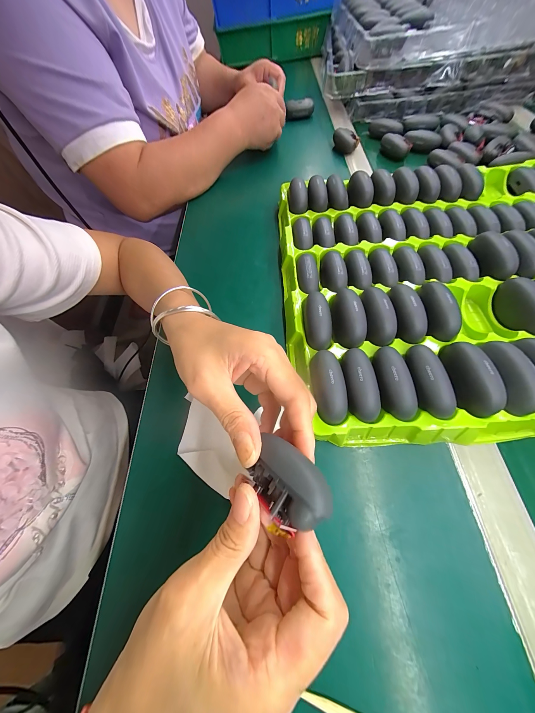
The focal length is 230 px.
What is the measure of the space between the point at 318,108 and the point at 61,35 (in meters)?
0.523

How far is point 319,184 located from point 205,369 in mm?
330

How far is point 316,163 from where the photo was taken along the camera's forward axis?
494 mm

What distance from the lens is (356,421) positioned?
20.3cm

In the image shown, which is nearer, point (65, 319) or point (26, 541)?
point (26, 541)

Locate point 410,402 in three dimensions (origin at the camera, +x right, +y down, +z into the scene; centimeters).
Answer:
(11.8, 3.8, 19.4)

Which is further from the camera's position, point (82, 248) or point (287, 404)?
point (82, 248)

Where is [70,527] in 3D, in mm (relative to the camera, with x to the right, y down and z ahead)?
(-238, 206, 282)

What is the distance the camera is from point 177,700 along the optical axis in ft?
0.309

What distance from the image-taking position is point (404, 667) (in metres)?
0.155

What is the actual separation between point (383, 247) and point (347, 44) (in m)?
0.572

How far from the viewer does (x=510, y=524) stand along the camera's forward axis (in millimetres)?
184

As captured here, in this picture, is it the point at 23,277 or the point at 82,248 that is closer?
the point at 23,277

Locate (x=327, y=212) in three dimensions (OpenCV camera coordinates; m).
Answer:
(0.086, -0.205, 0.334)

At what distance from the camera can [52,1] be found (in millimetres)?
278

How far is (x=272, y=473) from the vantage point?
0.412 ft

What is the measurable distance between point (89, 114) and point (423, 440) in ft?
1.870

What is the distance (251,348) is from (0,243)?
22.6cm

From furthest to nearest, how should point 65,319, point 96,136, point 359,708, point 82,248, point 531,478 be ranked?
point 65,319 > point 96,136 > point 82,248 > point 531,478 > point 359,708

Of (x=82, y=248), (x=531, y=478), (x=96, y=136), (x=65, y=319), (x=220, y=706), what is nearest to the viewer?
(x=220, y=706)

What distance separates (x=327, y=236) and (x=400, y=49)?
0.411m

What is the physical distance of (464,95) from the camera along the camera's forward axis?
17.92 inches

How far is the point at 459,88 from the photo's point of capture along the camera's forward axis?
1.452 feet
